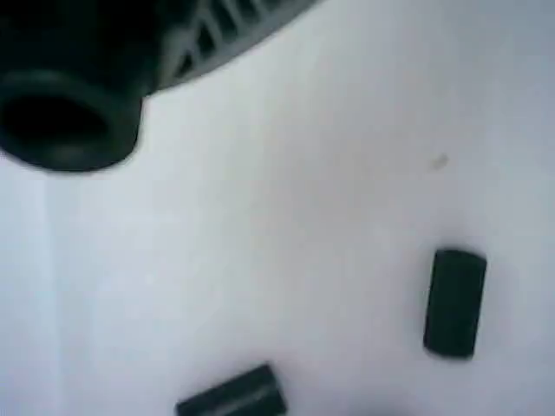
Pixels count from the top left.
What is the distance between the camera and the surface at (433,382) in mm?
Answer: Roughly 252 millimetres from the viewpoint.
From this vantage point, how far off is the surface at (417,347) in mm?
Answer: About 257 millimetres from the camera.
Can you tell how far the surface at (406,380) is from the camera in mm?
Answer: Estimated at 253 millimetres.
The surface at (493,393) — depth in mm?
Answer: The depth is 251 millimetres.
